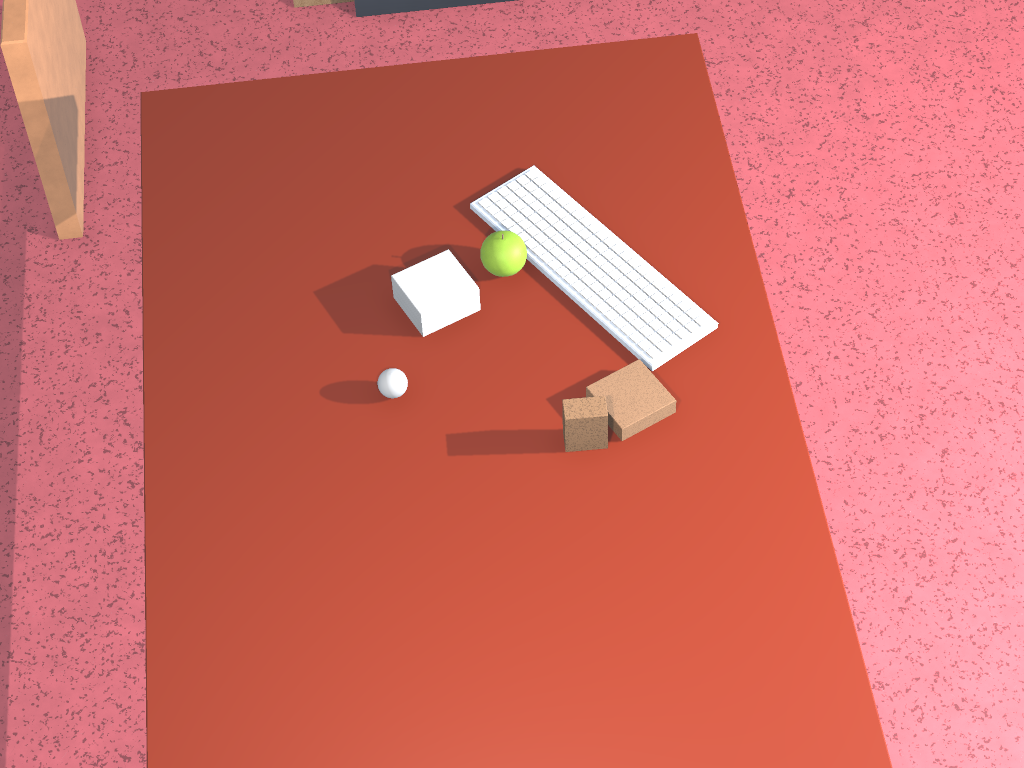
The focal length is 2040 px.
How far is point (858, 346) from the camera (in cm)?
413.7
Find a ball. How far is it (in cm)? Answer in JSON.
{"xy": [392, 383], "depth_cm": 294.3}
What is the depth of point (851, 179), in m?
4.430
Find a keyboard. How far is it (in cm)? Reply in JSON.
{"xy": [596, 268], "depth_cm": 310.3}
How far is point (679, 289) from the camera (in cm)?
309.0
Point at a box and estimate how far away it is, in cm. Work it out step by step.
Location: (585, 423)
Edge pixels: (563, 425), (607, 422)
Apparent size = sqrt((607 - 563)^2 + (425 - 422)^2) = 44 px
True size ≈ 6.2 cm
Distance = focal length * true size / apparent size = 2040 * 6.2 / 44 = 287.5 cm
